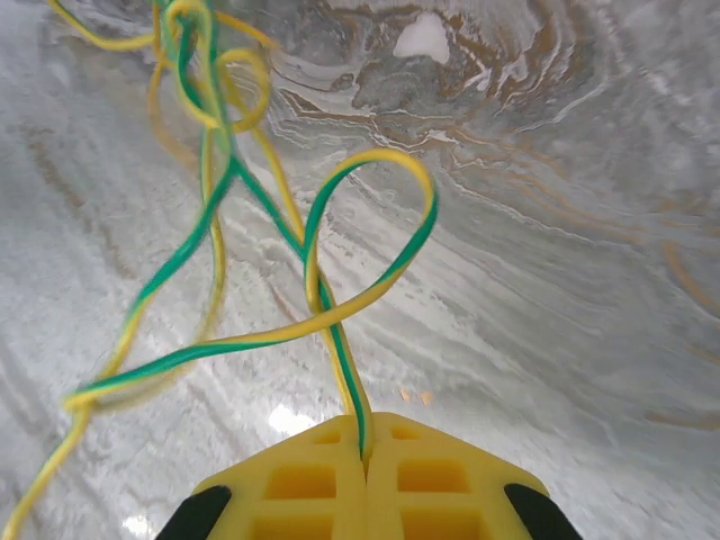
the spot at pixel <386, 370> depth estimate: 15.6 cm.
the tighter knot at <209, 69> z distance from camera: 19.4 cm.
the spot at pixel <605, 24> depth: 13.6 cm.
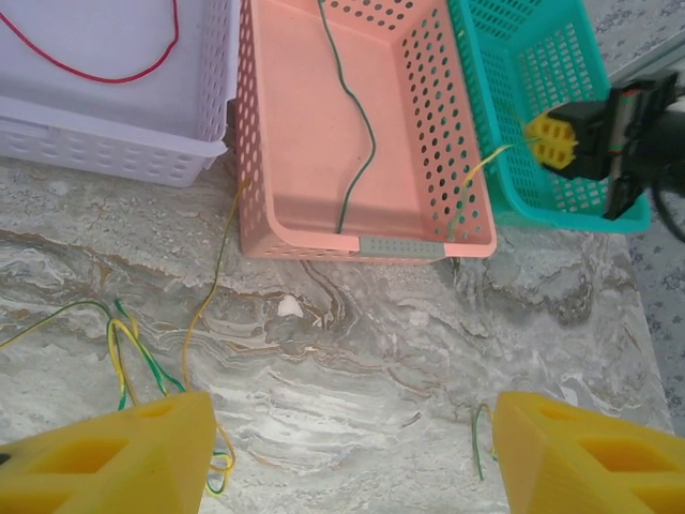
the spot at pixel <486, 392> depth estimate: 42.1 cm.
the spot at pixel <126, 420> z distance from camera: 7.6 cm.
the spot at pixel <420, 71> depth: 45.3 cm.
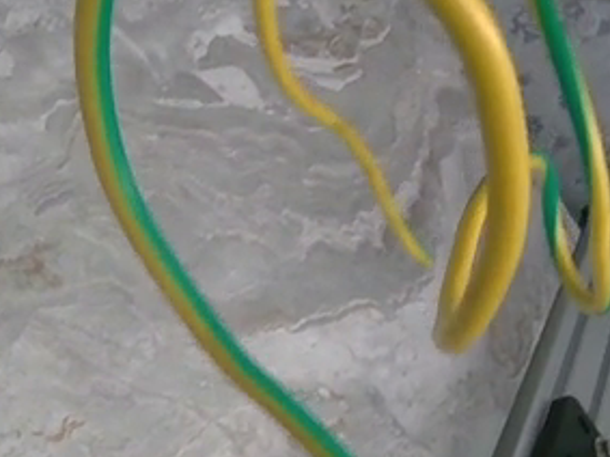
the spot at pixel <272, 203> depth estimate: 33.9 cm.
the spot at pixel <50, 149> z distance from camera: 26.8 cm.
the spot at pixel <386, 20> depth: 47.5 cm.
